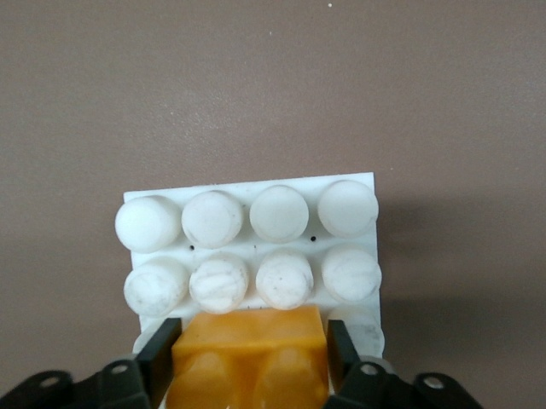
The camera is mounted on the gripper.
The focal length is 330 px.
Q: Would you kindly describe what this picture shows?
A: A gripper with black fingers holds an orange toy block over or against a white studded plate or brick, on a plain brown surface.
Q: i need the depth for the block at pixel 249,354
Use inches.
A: 5.0 in
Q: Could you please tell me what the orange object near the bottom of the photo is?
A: It looks like an orange toy building block with rounded studs.
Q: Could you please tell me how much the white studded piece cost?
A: I'm sorry, but I can't tell its price from the photo.
